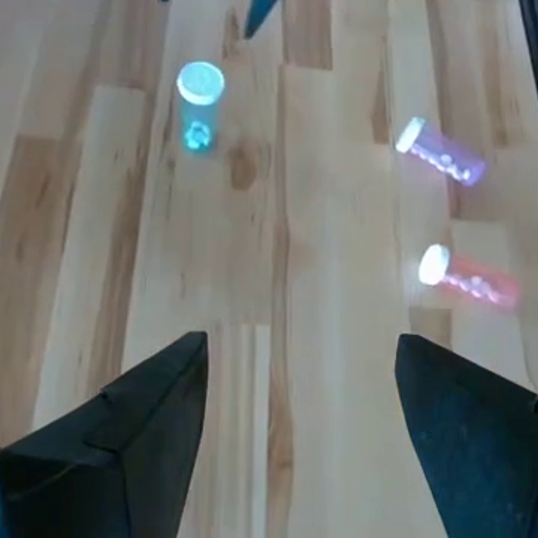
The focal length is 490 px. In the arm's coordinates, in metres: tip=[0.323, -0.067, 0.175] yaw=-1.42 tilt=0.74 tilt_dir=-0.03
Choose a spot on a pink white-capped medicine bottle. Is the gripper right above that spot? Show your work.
Pink white-capped medicine bottle: at (422, 141)
Spot straight below the gripper: (234, 422)
Gap right in the picture ≈ 0.134 m
Gap up in the picture ≈ 0.200 m
Picture right, in the arm's axes = (cos(yaw), sin(yaw)) = (cos(-1.42), sin(-1.42)) = (0.150, -0.989)
Picture up, in the arm's axes = (-sin(yaw), cos(yaw)) = (0.989, 0.150)
Move = gap right * picture right + gap up * picture up = 0.134 * (0.150, -0.989) + 0.200 * (0.989, 0.150) = (0.218, -0.103) m
Target = tip + move = (0.323, -0.067) + (0.218, -0.103) = (0.541, -0.170) m
Distance to move = sqrt(0.218^2 + (-0.103)^2) = 0.241 m
Lined up (within 0.02 m)? 0.241 >= 0.02, so no
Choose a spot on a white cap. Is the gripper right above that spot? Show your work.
White cap: at (199, 82)
Spot straight below the gripper: (234, 422)
Gap right in the picture ≈ -0.031 m
Gap up in the picture ≈ 0.186 m
Picture right, in the arm's axes = (cos(yaw), sin(yaw)) = (cos(-1.42), sin(-1.42)) = (0.150, -0.989)
Picture up, in the arm's axes = (-sin(yaw), cos(yaw)) = (0.989, 0.150)
Move = gap right * picture right + gap up * picture up = -0.031 * (0.150, -0.989) + 0.186 * (0.989, 0.150) = (0.179, 0.059) m
Target = tip + move = (0.323, -0.067) + (0.179, 0.059) = (0.502, -0.008) m
Distance to move = sqrt(0.179^2 + 0.059^2) = 0.188 m
Lined up (within 0.02 m)? 0.188 >= 0.02, so no
